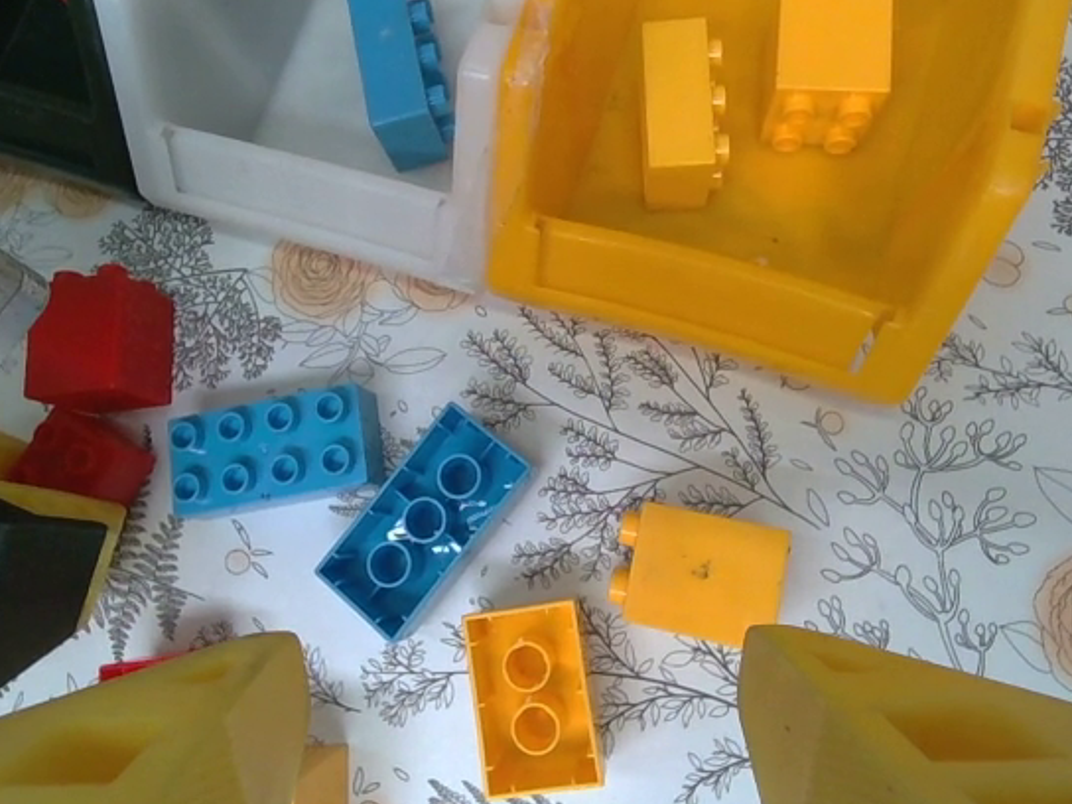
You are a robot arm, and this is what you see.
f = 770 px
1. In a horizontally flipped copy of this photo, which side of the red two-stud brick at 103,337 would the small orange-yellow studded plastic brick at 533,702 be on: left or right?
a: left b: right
a
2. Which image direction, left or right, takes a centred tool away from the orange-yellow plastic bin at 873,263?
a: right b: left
b
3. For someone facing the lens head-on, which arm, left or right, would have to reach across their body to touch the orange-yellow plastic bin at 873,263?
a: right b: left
a
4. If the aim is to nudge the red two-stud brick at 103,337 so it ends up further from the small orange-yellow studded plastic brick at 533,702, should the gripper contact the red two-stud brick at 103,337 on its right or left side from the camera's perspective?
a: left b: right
b
